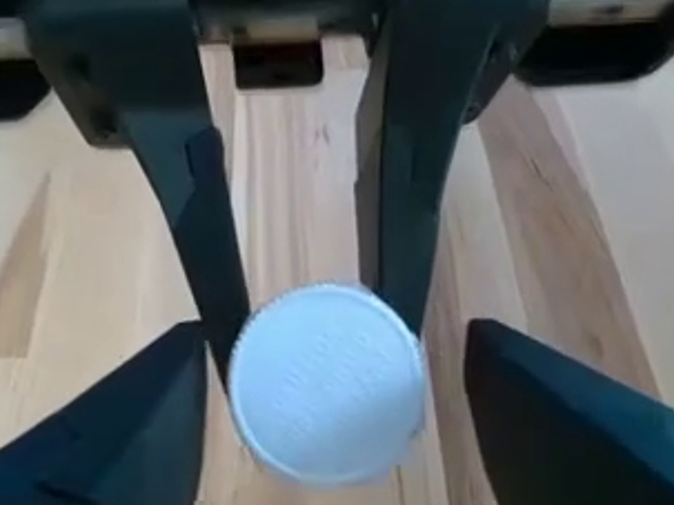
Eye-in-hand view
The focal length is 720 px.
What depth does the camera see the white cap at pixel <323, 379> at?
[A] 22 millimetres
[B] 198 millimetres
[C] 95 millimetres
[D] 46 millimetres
C
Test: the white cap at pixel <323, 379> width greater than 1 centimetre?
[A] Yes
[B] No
A
